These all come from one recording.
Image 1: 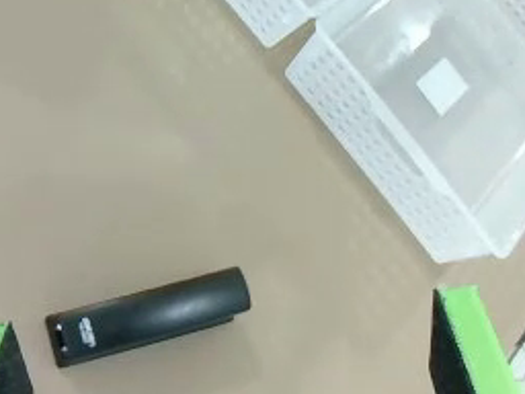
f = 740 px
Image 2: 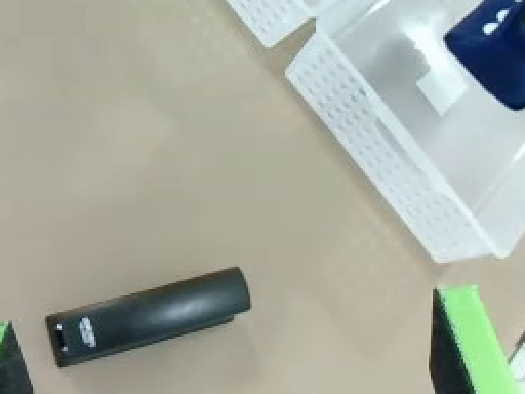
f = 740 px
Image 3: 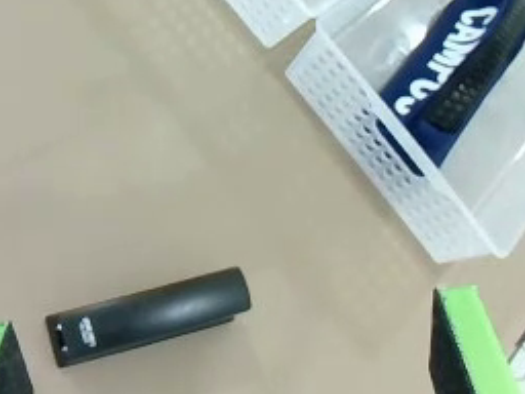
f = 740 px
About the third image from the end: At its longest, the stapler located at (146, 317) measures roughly 11.9 centimetres.
